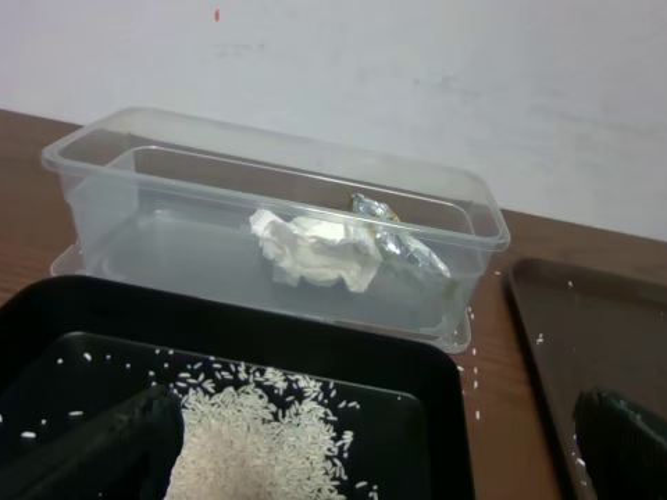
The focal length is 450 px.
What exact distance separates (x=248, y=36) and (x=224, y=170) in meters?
0.219

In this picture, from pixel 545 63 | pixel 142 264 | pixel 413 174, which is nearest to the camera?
pixel 142 264

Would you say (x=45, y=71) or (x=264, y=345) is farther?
(x=45, y=71)

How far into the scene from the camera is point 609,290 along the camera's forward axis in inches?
18.16

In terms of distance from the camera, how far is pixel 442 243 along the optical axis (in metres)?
0.308

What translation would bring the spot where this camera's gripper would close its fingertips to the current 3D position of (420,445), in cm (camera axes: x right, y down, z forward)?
(4.5, 8.7, 17.9)

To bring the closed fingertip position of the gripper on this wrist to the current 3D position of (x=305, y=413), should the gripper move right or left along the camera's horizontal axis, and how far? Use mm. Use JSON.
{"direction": "left", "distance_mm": 26}

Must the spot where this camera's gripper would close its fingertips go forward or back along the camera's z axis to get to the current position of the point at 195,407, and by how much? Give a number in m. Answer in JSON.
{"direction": "forward", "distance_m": 0.185}

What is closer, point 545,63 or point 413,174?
point 413,174

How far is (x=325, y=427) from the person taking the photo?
0.911ft

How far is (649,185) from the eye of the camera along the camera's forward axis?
584 millimetres

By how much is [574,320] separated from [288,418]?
291 mm

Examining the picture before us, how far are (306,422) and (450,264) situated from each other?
14.5cm

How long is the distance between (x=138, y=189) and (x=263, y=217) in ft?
0.266

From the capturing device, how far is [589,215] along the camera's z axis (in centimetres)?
61.6

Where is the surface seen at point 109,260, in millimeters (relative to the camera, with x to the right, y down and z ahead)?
(-160, 7, 340)

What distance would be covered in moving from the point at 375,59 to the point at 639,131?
357 millimetres

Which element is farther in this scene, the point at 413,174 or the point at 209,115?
the point at 209,115

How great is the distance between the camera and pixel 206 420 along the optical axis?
27.3 centimetres

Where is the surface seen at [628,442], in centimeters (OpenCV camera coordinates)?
(5.0, 3.3, 7.1)

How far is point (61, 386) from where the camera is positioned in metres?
0.280

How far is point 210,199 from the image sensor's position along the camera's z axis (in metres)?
0.300

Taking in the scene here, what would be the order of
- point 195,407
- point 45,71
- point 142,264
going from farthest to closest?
point 45,71 → point 142,264 → point 195,407

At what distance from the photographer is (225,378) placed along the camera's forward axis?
0.300m

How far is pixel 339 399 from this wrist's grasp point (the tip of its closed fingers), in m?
0.211

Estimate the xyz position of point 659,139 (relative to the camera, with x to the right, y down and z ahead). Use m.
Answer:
(0.431, -0.147, 0.553)

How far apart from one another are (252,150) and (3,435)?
0.267 meters
